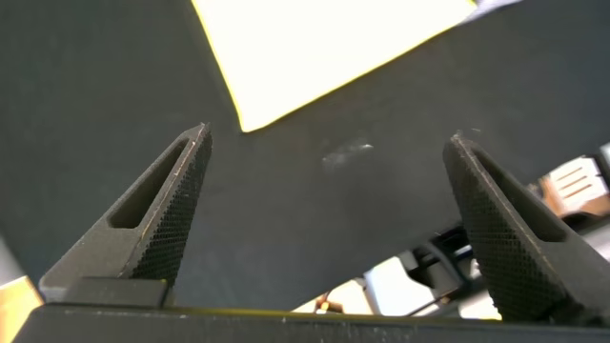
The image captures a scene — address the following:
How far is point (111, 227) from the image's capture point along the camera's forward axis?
0.076 metres

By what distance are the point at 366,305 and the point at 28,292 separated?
0.429 m

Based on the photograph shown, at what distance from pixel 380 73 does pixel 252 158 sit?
186 millimetres

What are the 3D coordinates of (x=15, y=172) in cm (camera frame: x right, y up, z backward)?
(-35.6, -0.3, -38.3)

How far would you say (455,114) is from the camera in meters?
0.369

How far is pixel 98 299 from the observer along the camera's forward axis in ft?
0.192

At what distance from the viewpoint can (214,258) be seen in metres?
0.382

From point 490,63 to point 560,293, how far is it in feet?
1.246

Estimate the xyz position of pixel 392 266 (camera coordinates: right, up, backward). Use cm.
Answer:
(11.5, -11.8, -37.8)

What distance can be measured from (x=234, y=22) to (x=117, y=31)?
147 mm

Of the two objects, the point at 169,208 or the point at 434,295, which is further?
the point at 434,295

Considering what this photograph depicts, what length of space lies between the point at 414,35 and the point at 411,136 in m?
0.117

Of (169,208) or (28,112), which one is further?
(28,112)

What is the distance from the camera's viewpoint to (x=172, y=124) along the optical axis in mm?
376

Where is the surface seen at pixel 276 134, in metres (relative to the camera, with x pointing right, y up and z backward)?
(-0.027, 0.043, -0.375)

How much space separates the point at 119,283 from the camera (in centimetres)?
6.1

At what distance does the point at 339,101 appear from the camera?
37.2 cm

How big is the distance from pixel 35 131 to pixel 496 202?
48.7cm

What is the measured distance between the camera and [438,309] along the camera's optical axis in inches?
13.91

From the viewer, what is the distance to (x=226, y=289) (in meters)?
0.383
